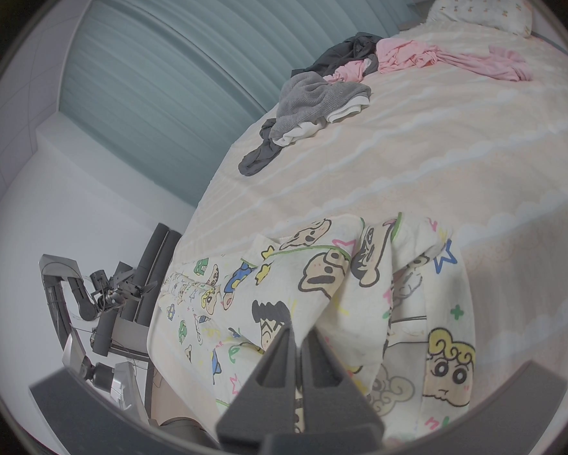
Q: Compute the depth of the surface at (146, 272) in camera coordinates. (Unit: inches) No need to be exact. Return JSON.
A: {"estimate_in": 59}
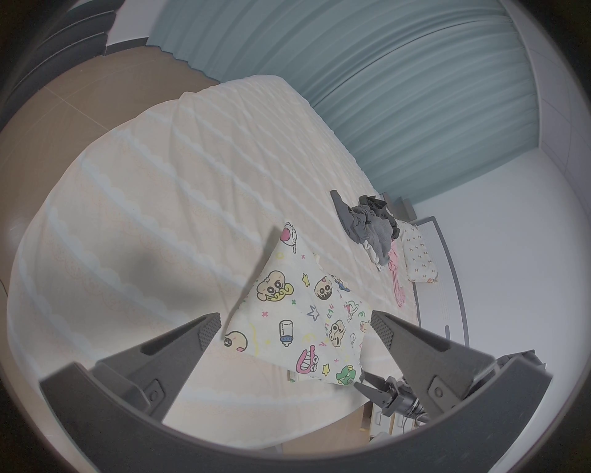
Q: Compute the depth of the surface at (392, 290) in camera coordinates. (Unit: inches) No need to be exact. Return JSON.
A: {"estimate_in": 29}
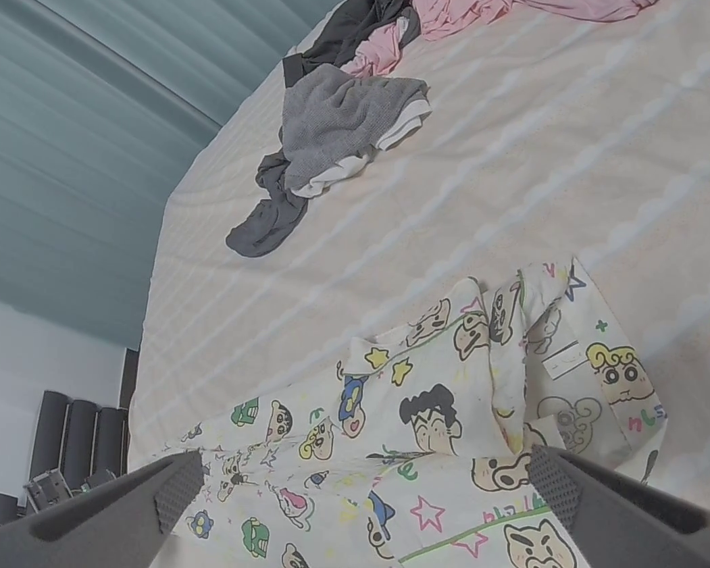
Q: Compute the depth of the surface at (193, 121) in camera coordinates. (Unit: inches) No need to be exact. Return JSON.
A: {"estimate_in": 54}
